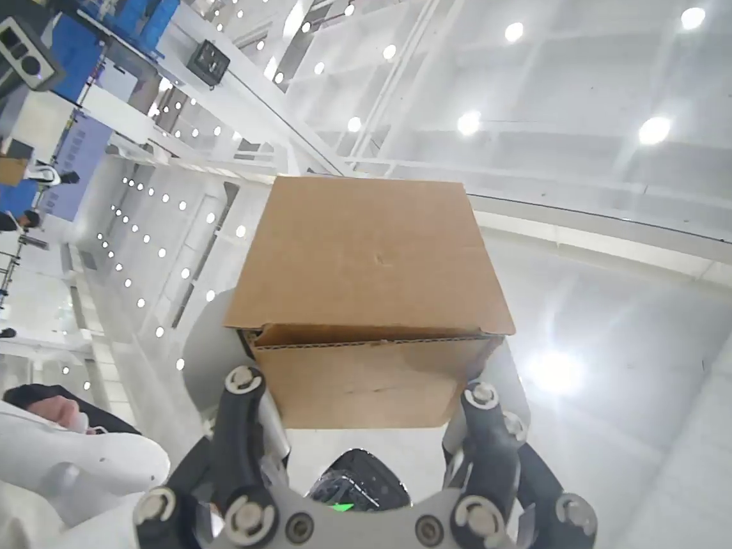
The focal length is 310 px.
Looking at the carton at (365, 307), how wide is it? Give it in centimetres. Return JSON.
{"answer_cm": 8.4}
Range to the carton at (365, 307)? Give it in centimetres. Return JSON.
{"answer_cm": 9.1}
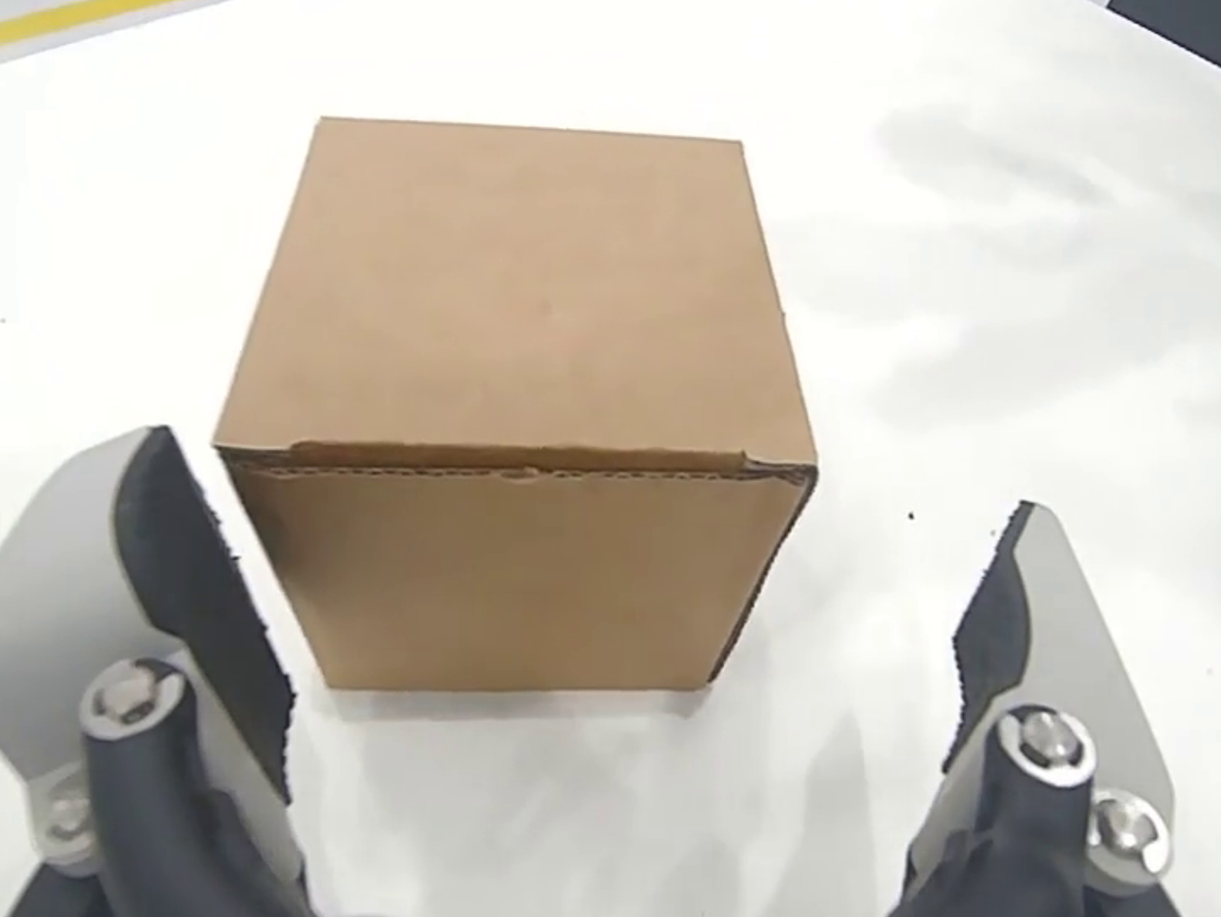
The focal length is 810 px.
Range to the carton at (509, 427)? Give it in centimetres. Return JSON.
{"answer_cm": 11.3}
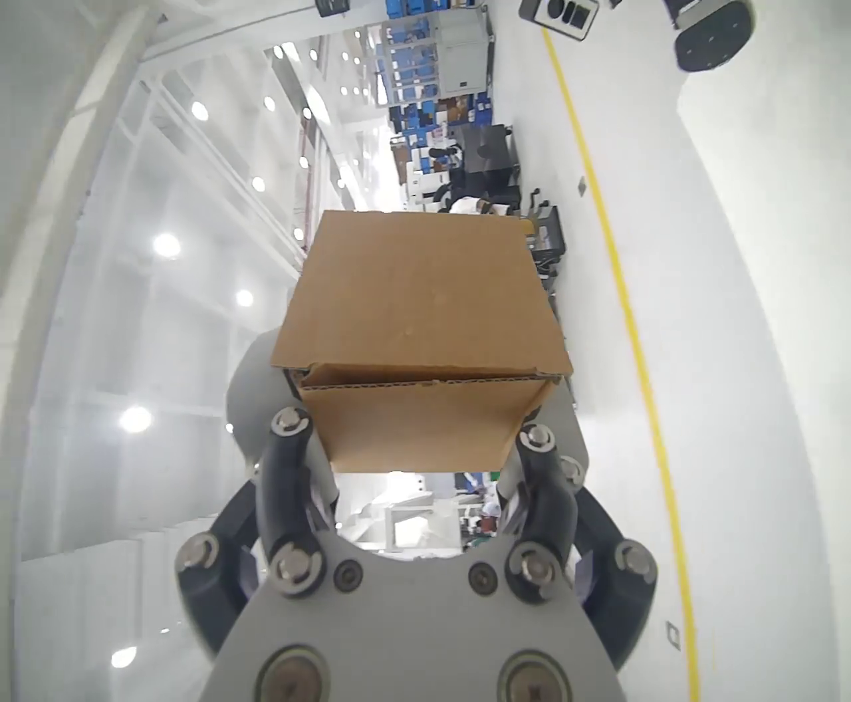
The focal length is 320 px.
Range to the carton at (425, 312)? Give it in centimetres. Return JSON.
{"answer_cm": 9.7}
